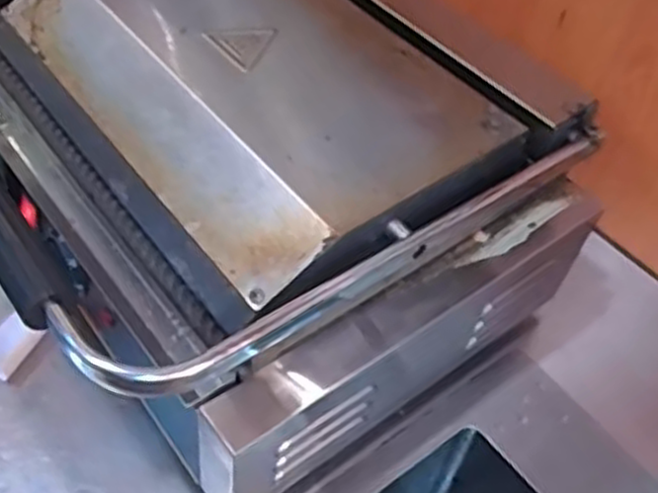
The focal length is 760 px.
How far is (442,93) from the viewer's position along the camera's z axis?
497 millimetres

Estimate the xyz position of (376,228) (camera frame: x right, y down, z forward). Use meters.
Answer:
(0.025, -0.010, 0.431)

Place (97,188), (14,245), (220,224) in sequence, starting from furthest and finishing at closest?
(97,188) → (220,224) → (14,245)

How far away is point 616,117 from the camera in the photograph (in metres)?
0.629

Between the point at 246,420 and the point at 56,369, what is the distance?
8.30 inches

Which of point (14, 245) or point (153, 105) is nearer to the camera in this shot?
point (14, 245)

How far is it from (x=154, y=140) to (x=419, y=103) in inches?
6.61

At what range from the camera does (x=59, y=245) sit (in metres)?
0.515

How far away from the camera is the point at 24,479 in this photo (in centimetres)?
49.9

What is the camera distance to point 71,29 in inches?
20.59

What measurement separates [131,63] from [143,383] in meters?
0.237

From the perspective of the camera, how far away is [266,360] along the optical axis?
43.3 centimetres

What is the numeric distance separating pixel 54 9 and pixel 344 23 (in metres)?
0.211

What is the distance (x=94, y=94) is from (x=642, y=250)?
466 mm

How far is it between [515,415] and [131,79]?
1.180ft

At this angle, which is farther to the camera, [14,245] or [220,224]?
[220,224]

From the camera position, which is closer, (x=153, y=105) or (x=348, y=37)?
(x=153, y=105)

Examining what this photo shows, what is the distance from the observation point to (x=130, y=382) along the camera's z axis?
1.156ft

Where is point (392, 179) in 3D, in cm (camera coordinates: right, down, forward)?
(3.4, -3.8, 44.1)

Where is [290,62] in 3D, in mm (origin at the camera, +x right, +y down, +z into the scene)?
(-27, -122, 504)

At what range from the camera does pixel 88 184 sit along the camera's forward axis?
0.481m

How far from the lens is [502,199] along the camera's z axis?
0.472 m

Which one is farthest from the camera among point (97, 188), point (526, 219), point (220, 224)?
point (526, 219)
